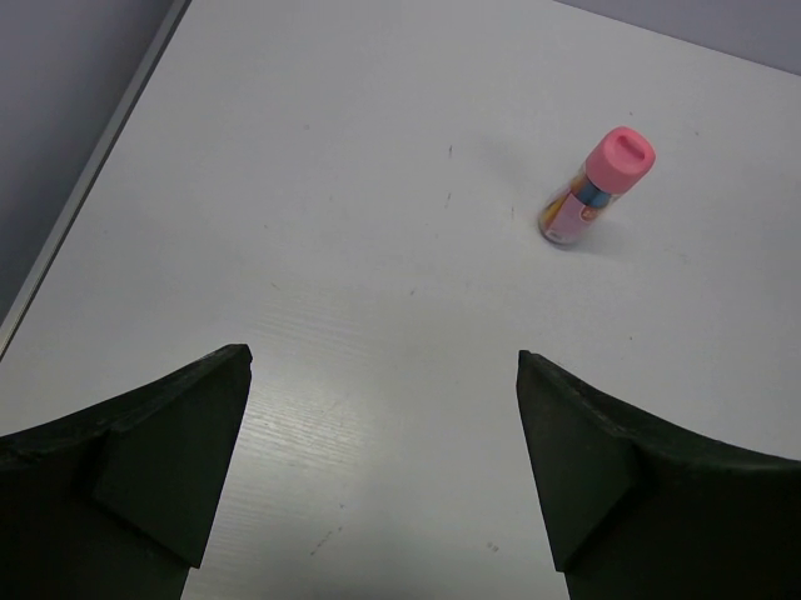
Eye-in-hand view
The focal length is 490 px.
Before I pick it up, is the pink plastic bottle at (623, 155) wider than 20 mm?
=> Yes.
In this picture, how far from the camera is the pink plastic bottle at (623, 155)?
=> Estimated at 36.1 cm.
